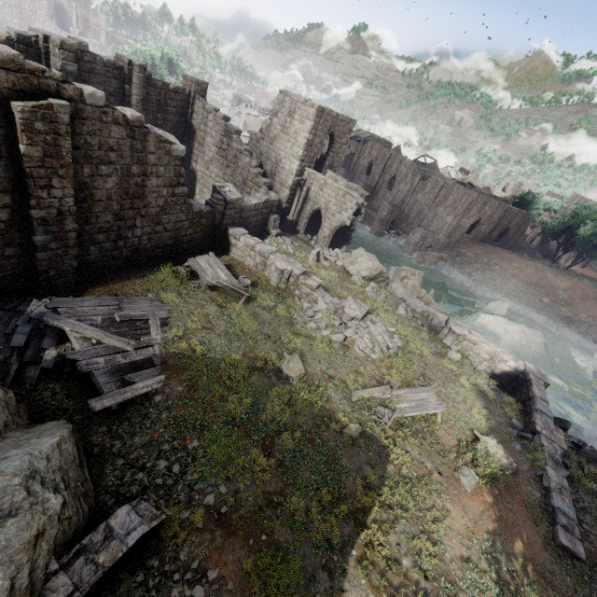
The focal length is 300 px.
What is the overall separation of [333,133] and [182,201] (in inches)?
647

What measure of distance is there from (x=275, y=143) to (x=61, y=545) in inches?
1061

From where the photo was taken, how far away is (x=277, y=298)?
16344 mm

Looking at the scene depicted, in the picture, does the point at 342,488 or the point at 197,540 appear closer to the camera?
the point at 197,540

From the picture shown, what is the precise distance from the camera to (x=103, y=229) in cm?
1247

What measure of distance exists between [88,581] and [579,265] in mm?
74768

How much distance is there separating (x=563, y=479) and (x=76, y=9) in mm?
104228

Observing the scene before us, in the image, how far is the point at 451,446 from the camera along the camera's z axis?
11.1 m

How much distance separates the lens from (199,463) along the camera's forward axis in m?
8.09

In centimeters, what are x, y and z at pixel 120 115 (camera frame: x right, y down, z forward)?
(-633, -653, 1063)

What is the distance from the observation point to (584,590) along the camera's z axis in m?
8.23

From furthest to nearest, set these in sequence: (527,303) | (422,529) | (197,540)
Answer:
1. (527,303)
2. (422,529)
3. (197,540)

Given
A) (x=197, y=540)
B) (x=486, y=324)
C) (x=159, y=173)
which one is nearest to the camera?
(x=197, y=540)

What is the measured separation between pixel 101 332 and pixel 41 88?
7.26 meters

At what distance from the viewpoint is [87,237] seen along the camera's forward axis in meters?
12.1

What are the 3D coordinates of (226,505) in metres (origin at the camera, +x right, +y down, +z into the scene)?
(-1.79, 5.12, 7.40)

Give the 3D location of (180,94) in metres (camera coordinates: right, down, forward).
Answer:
(-8.55, -14.77, 21.62)

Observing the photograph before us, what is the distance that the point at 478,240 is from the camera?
155 ft

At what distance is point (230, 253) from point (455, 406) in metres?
14.7

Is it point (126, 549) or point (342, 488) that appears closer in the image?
point (126, 549)

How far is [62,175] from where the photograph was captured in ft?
32.3

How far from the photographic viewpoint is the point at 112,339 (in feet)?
31.3

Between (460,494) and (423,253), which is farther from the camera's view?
(423,253)
